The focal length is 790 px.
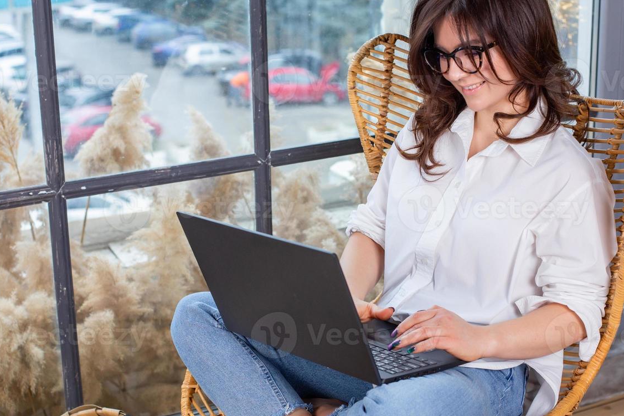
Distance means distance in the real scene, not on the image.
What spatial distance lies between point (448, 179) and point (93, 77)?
776 mm

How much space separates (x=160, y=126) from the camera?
1777 mm

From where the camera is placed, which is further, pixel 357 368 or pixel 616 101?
pixel 616 101

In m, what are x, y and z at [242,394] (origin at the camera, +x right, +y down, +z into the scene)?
(-0.12, 0.33, 1.38)

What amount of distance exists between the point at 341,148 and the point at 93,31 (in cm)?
65

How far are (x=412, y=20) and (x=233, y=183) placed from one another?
0.59 meters

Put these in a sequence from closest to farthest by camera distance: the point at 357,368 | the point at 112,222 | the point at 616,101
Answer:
the point at 357,368 → the point at 616,101 → the point at 112,222

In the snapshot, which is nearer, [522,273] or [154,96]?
[522,273]

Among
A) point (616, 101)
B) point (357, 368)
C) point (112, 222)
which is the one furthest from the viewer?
point (112, 222)

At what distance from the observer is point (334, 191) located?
6.64 ft

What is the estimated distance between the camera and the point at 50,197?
1.68 meters

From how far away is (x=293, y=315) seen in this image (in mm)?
1251

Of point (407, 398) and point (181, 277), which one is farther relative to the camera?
point (181, 277)

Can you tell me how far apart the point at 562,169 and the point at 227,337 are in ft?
2.21

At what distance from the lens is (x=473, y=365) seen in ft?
4.47

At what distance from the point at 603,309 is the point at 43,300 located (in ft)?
3.78

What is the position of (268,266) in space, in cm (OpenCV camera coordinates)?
(-7, 9, 122)

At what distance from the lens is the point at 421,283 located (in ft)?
5.06

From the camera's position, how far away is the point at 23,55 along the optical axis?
1615mm

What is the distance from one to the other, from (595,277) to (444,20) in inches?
20.9

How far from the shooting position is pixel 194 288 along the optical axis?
190 centimetres

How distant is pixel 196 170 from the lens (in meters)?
1.81

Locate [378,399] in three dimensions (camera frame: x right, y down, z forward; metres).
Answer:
(0.11, 0.30, 1.25)
